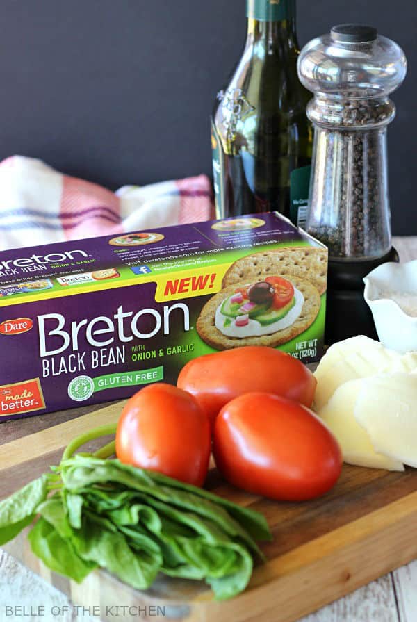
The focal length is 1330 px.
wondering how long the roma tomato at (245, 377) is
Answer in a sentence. In real life, the roma tomato at (245, 377) is about 68 mm long.
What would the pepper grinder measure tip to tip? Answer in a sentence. The real-world length of the pepper grinder comes to approximately 188 mm.
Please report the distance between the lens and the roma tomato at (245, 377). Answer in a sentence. The roma tomato at (245, 377) sits 671 mm from the camera.
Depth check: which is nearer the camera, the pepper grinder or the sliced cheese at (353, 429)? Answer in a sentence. Between the pepper grinder and the sliced cheese at (353, 429), the one closer to the camera is the sliced cheese.
